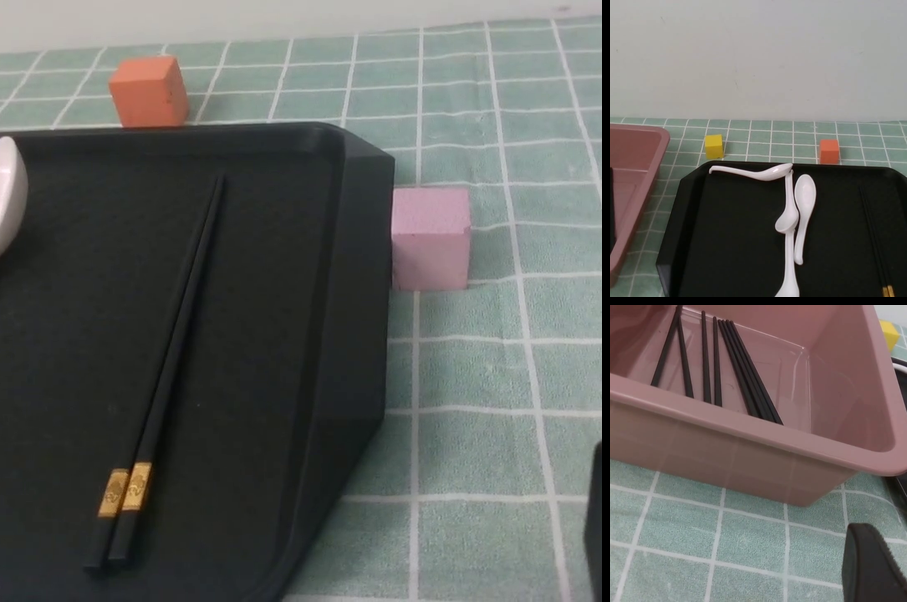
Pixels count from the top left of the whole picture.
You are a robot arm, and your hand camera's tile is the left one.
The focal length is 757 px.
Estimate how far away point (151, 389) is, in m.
0.319
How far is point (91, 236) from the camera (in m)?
0.401
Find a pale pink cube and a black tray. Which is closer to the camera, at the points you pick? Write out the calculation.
Pale pink cube: at (430, 237), depth ≈ 33.1 cm
Black tray: at (49, 469), depth ≈ 29.5 cm
Comparison: 29.5 < 33.1
Answer: black tray
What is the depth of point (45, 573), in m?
0.263
